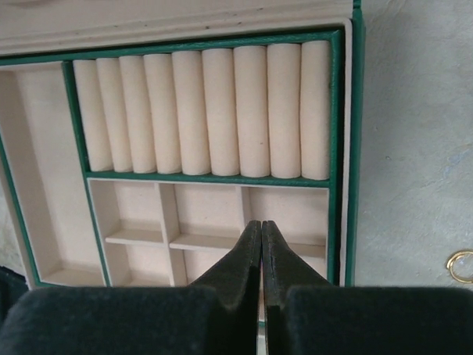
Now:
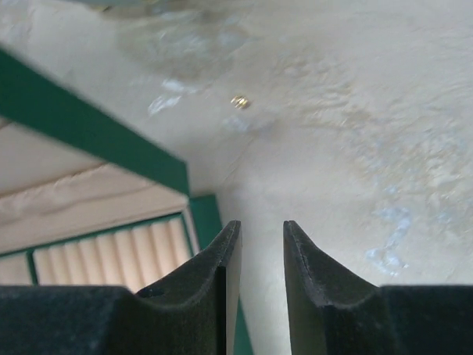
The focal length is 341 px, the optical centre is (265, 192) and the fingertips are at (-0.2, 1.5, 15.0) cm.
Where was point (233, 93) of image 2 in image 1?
out of view
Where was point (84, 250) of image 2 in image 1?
[150, 69]
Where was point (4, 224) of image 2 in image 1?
[32, 5]
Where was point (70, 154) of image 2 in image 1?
out of view
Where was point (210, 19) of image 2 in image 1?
out of view
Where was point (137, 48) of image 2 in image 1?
out of view
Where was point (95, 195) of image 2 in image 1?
out of view
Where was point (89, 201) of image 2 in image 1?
out of view
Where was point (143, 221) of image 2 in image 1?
[259, 35]
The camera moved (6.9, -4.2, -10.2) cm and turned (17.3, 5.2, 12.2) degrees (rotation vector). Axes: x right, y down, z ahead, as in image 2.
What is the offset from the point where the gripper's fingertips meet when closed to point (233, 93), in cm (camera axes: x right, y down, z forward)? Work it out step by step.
Same point in image 1: out of view, so can't triangulate
Estimated depth ≈ 30.6 cm
Right of the camera = (x − centre x) × depth ÷ focal length = (233 − 265) × 30.6 ÷ 341 = -2.9 cm
Down from the camera = (y − centre y) × depth ÷ focal length = (93 − 192) × 30.6 ÷ 341 = -8.9 cm
Offset = (right, down, depth) − fingertips = (-2.9, -8.9, 30.6) − (-0.2, 1.5, 15.0) = (-2.7, -10.4, 15.6) cm
Would the fingertips close on that exact spot? no
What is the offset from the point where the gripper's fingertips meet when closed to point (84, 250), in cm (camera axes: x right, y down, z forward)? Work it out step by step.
Same point in image 1: (150, 69)
Lens distortion: small
Without the rotation = (150, 69) rotated by (-17.3, -5.2, -12.2) degrees = (108, 203)
Shift in y = 203 − 250 = -47 px
Pixels from centre = 203 − 192 = 11 px
Depth = (focal length × move down − pixels from centre × move ahead) ÷ shift = (341 × (-4.2) − 11 × (-10.2)) ÷ (-47) = (-1432.2 − (-112.2)) ÷ (-47) = -1320 ÷ (-47) = 28.1 cm
Right of the camera ≈ -15.1 cm
Down from the camera ≈ 4.8 cm
Offset = (right, down, depth) − fingertips = (-15.1, 4.8, 28.1) − (-0.2, 1.5, 15.0) = (-14.9, 3.3, 13.1) cm
Would the fingertips close on that exact spot? no
